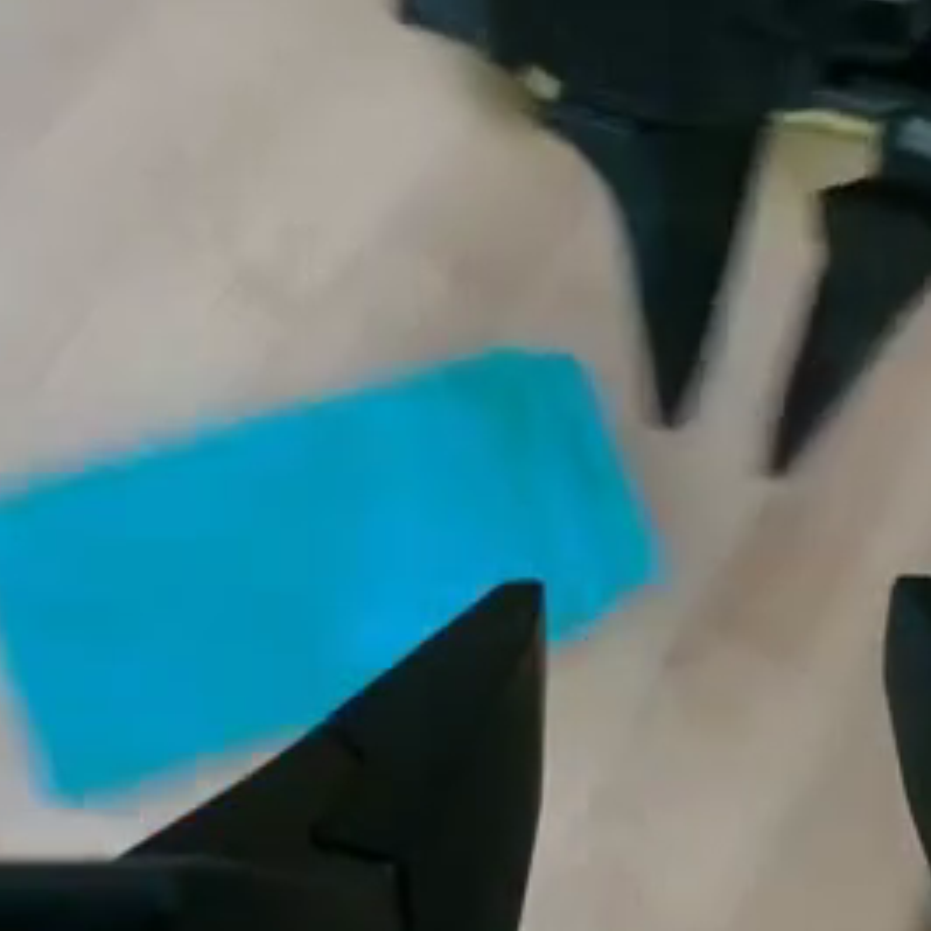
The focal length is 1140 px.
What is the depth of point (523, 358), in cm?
32.4
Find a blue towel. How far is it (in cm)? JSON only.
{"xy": [225, 572], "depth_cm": 29.3}
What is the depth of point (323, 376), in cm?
32.1
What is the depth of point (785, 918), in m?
0.30
